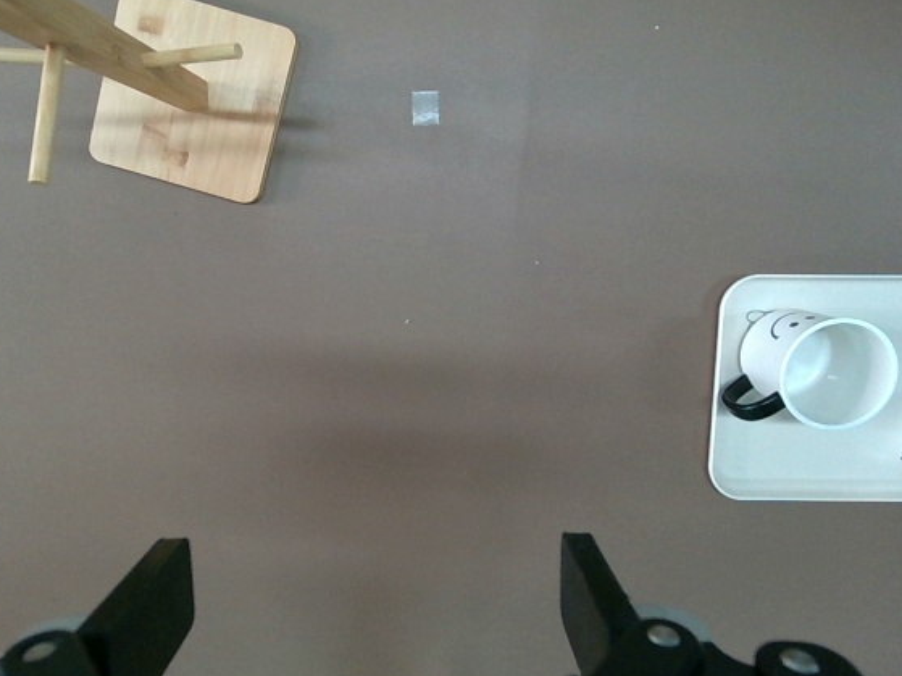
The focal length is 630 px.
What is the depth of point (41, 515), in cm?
63.1
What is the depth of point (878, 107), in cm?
55.2
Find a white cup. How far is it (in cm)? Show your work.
Position in the image: (828, 370)
Endpoints: (805, 423), (817, 316)
Apparent span = √((817 − 805)² + (423 − 316)²) = 108 px
Real span ≈ 9.0 cm
Distance from the camera = focal length × real span / apparent span = 630 × 9.0 / 108 = 52.5 cm
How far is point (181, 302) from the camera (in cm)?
59.5
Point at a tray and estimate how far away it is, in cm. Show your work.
Position in the image: (775, 459)
Endpoints: (819, 499), (821, 276)
Apparent span = √((821 − 819)² + (499 − 276)²) = 223 px
Real span ≈ 21.9 cm
Distance from the camera = focal length × real span / apparent span = 630 × 21.9 / 223 = 61.9 cm
